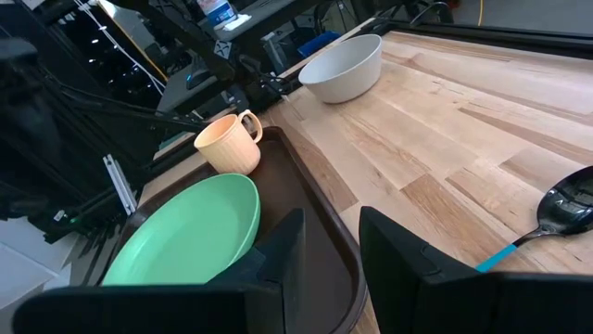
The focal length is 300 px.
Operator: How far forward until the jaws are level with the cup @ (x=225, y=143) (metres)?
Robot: 0.369 m
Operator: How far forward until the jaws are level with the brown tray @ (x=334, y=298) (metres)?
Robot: 0.125 m
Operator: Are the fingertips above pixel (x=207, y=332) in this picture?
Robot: yes
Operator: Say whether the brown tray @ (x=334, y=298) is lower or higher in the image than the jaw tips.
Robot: lower
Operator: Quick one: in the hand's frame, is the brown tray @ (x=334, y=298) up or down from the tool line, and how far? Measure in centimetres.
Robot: down: 15.8 cm
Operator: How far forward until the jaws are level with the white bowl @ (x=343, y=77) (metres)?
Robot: 0.440 m
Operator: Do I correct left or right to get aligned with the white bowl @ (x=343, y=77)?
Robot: right
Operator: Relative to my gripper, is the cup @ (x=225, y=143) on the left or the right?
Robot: left
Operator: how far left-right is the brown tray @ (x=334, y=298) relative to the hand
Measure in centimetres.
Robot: right: 2.1 cm
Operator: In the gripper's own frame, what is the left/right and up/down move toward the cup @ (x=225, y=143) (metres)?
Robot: left: 0.133 m; down: 0.076 m
